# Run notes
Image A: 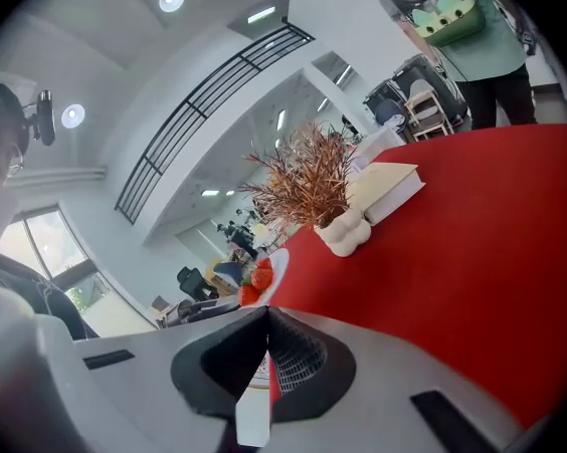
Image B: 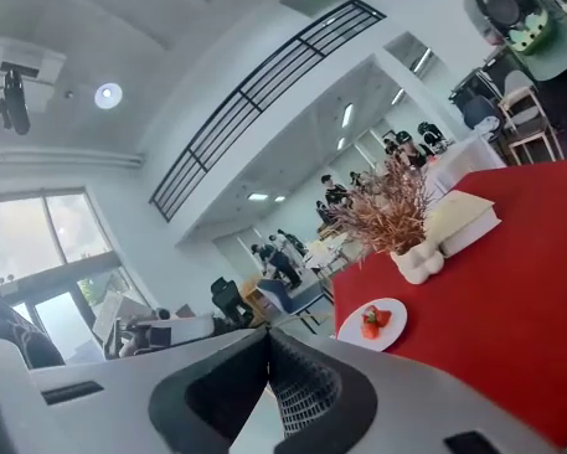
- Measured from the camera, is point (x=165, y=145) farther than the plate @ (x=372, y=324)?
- yes
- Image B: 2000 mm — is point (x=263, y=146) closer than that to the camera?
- no
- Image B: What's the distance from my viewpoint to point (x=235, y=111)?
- It's roughly 3101 mm from the lens.
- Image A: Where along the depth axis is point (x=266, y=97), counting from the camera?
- Depth: 2526 mm.
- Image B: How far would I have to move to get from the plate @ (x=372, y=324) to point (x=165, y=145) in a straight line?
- The distance is about 4514 mm.
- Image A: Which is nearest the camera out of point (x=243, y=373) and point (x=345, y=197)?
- Looks like point (x=243, y=373).
